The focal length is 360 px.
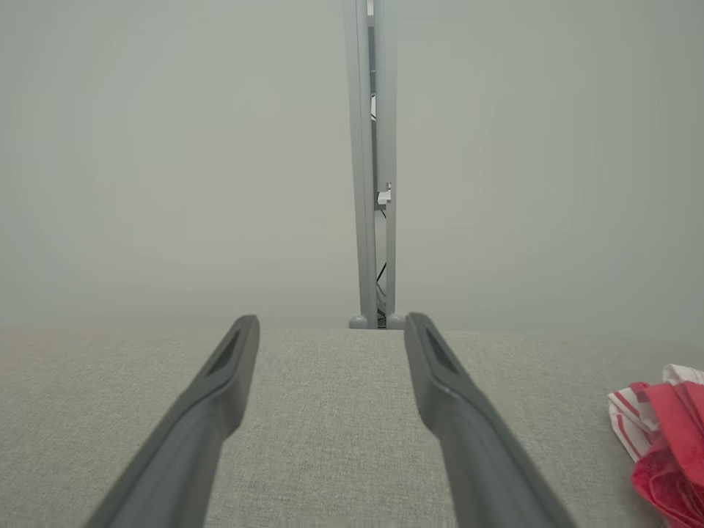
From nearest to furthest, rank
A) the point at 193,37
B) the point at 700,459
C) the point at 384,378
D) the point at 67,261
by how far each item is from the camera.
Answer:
the point at 700,459, the point at 384,378, the point at 193,37, the point at 67,261

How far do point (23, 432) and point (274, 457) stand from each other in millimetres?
237

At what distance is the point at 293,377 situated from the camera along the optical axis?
0.339 m

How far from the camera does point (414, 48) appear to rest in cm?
58.6

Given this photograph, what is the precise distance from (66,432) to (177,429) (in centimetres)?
32.2

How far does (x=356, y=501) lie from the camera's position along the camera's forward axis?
8.36 inches

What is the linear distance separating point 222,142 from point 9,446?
1.756 feet

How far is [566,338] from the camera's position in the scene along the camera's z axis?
411 millimetres

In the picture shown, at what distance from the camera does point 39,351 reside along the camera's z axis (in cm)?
43.3

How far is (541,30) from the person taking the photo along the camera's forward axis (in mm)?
560

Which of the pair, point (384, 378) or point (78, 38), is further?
point (78, 38)

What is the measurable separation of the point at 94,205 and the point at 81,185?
0.044 meters

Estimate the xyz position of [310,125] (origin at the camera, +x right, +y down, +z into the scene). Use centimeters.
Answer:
(-7.2, -23.4, 63.0)

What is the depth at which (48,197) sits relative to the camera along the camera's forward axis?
0.699 m

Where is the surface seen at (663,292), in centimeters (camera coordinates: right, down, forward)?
(54.5, 5.0, 65.3)

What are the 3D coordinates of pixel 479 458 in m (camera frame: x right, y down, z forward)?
(0.023, 0.036, 0.064)

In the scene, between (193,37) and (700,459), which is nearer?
(700,459)

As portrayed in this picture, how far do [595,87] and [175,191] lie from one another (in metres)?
0.719

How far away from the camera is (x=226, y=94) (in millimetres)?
622

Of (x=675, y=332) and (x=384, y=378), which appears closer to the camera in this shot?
(x=384, y=378)

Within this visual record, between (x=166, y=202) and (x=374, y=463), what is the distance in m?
0.640

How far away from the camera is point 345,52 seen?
595mm

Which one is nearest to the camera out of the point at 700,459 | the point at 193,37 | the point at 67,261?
the point at 700,459
